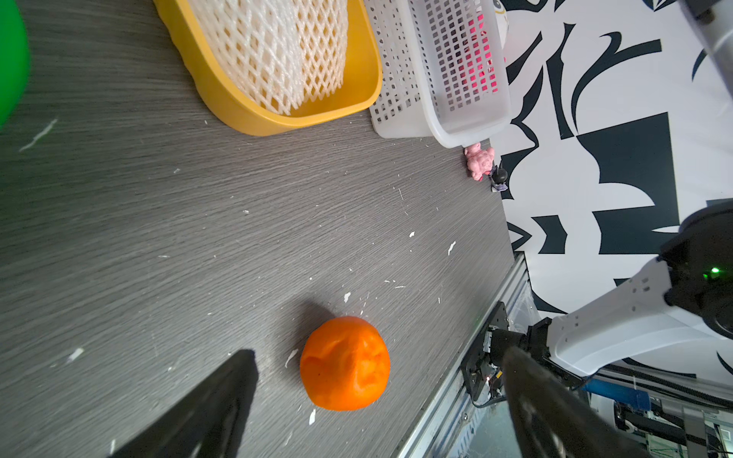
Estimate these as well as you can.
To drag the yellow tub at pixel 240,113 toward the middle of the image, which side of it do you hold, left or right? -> Right
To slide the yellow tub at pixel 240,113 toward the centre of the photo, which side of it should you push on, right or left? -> Left
